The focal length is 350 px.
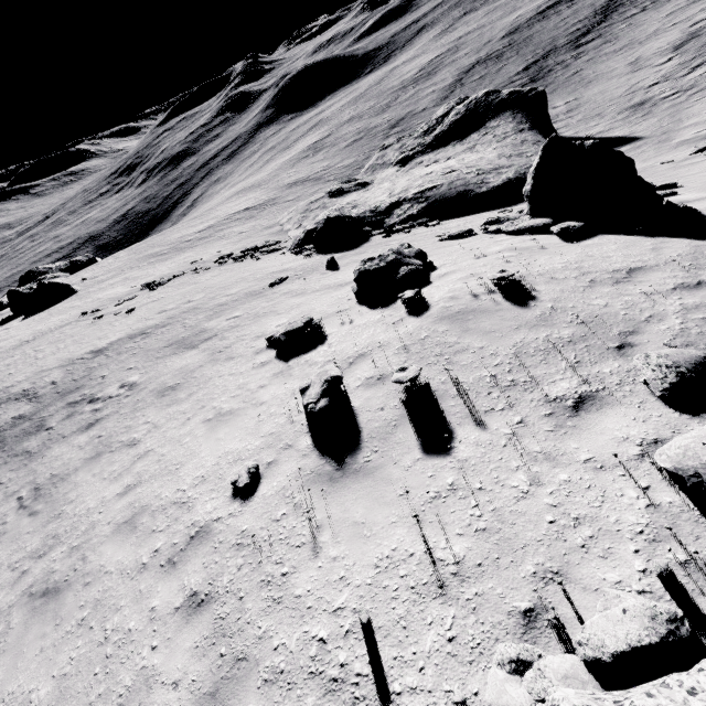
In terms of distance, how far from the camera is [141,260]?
42438mm

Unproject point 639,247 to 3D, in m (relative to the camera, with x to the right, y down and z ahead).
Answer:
(6.55, -2.41, 8.08)

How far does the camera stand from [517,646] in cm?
250

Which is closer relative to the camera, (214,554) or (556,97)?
(214,554)

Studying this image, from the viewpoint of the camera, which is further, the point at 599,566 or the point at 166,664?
the point at 166,664

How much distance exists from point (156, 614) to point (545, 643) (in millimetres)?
4689

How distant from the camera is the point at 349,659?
313 cm

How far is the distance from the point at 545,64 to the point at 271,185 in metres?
42.0

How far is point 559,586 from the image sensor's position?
2.99 meters

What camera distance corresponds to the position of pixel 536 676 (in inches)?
92.1

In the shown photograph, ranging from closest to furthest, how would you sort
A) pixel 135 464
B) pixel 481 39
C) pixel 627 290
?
pixel 627 290
pixel 135 464
pixel 481 39

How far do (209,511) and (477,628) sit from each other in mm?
4320

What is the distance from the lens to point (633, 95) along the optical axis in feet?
105

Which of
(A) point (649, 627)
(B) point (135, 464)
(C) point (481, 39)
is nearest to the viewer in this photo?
(A) point (649, 627)

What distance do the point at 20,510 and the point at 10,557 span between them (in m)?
1.71

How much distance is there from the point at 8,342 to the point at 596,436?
34.9 metres

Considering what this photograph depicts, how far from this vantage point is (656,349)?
16.6 ft

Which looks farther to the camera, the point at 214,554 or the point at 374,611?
the point at 214,554

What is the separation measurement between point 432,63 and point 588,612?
9650 cm

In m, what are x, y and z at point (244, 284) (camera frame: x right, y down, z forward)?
(-5.93, -3.76, 19.27)

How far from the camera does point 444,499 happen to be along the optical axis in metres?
4.18

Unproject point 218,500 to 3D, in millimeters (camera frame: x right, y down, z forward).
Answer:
(-2191, 2407, 5770)

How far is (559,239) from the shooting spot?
9.91m
